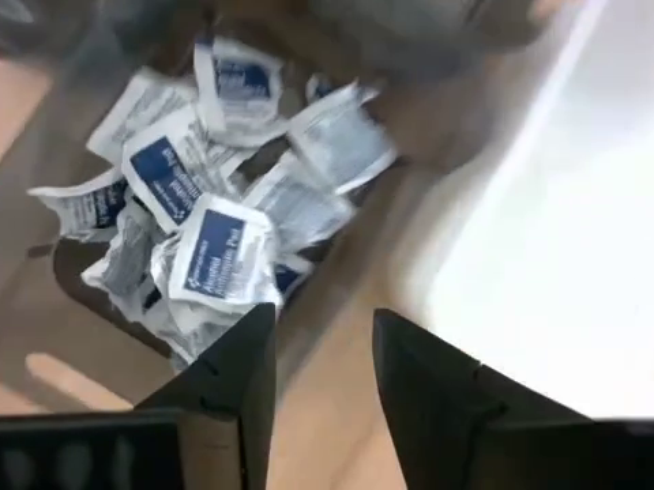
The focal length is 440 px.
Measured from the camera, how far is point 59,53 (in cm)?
14.9

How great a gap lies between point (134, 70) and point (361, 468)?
0.246 m

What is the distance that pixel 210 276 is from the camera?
191mm

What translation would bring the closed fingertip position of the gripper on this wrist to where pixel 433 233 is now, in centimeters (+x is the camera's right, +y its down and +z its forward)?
(4.3, -2.5, 7.8)

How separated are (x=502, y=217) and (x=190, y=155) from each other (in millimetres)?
132

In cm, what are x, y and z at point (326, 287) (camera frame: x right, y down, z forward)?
(-0.1, 2.4, 24.8)

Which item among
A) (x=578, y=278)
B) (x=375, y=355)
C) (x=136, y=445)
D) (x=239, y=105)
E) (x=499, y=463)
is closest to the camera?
(x=136, y=445)

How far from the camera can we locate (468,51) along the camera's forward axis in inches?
6.65

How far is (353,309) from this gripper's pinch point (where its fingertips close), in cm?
14.4

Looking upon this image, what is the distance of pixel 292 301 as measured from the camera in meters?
0.244

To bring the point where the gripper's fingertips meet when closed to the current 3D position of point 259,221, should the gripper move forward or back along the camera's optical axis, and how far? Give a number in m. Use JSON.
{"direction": "forward", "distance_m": 0.091}

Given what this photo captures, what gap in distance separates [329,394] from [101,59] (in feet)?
0.668

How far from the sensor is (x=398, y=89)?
0.245 meters

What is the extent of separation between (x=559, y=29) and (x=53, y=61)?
0.634ft

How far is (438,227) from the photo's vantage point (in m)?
0.188

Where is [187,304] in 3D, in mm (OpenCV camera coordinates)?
(-62, 26, 190)

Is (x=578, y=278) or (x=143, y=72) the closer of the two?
(x=143, y=72)

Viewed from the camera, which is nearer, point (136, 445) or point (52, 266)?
point (136, 445)

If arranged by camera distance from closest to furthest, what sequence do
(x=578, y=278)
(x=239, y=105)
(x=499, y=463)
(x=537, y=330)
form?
(x=499, y=463)
(x=239, y=105)
(x=537, y=330)
(x=578, y=278)

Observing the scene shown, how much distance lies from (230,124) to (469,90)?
10.4cm

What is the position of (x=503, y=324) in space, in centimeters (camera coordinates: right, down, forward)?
(10.0, 4.5, 25.9)

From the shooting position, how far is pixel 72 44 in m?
0.152

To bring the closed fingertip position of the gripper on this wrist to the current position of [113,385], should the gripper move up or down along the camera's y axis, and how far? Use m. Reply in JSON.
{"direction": "down", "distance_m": 0.040}

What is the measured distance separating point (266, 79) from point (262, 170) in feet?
0.151

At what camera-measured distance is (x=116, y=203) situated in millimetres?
186

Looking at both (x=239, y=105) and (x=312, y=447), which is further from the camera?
(x=312, y=447)

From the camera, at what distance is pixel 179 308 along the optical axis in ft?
0.621
